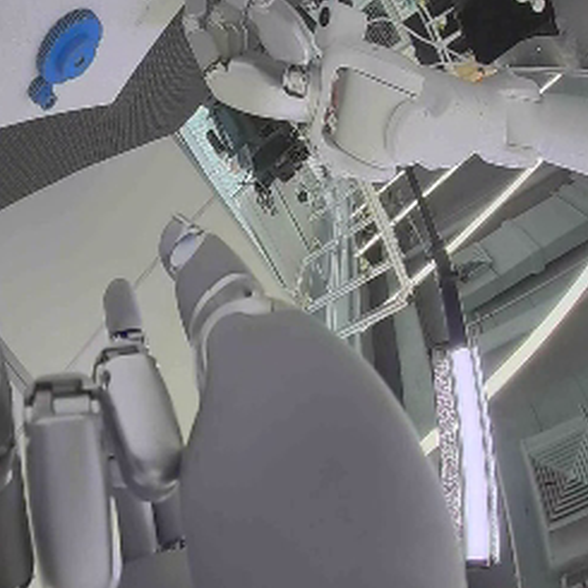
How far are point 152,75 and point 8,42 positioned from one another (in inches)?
11.39

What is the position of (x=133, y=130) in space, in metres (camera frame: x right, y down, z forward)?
(-0.286, -0.257, 0.531)

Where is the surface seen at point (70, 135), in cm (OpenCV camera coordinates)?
(-27.8, -18.0, 33.9)

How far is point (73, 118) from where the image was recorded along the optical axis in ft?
1.033

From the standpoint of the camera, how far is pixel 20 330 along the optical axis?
78.0 centimetres

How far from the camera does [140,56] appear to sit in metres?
0.332

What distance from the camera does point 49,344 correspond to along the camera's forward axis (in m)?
0.858

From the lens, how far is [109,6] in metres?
0.216

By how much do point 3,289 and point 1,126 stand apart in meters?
0.856

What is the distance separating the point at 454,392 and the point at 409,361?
207.2 cm

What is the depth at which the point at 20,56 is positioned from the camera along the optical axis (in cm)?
16.8

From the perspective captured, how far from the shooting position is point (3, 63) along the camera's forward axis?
156 millimetres

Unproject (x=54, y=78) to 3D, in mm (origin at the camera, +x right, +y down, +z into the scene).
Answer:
(-188, -157, 201)

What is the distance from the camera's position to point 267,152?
1.830 meters

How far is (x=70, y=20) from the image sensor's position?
185 mm
